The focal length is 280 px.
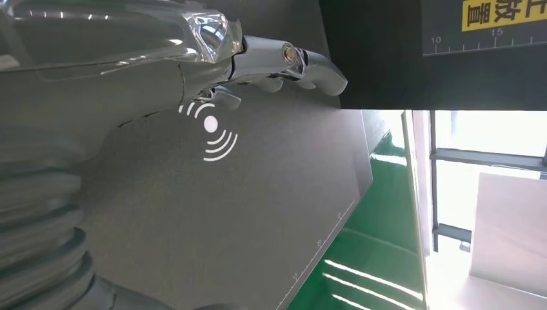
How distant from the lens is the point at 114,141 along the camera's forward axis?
15.8cm
